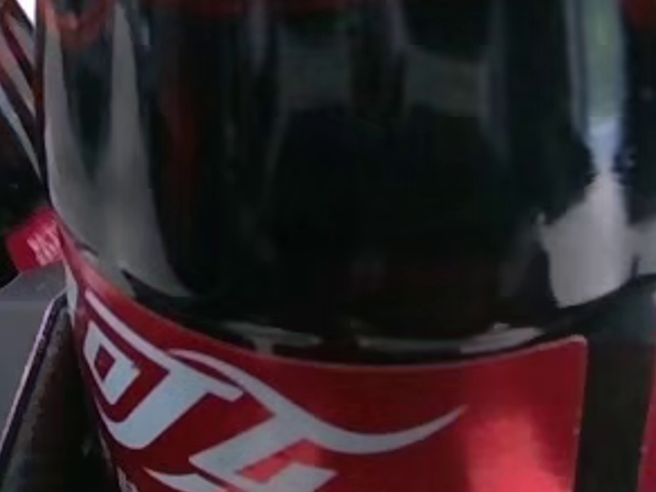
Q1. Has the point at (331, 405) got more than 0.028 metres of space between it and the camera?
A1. yep

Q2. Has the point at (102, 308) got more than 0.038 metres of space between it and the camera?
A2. yep

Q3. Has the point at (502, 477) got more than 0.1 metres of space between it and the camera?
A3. nope

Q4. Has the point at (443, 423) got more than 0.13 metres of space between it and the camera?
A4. nope

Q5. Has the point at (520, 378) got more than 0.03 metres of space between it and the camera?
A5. yep

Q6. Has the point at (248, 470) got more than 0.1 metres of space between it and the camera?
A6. nope

